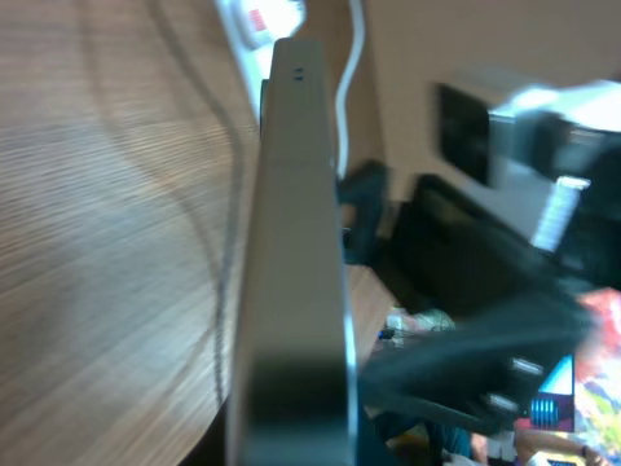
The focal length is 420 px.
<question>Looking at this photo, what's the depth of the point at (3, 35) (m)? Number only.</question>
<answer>0.211</answer>
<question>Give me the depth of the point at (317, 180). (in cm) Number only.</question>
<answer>8.7</answer>
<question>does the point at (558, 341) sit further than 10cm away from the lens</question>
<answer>Yep.</answer>
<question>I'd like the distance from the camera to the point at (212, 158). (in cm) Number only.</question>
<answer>36.4</answer>
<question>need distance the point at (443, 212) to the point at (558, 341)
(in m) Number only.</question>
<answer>0.083</answer>
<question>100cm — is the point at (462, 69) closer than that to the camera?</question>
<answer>Yep.</answer>
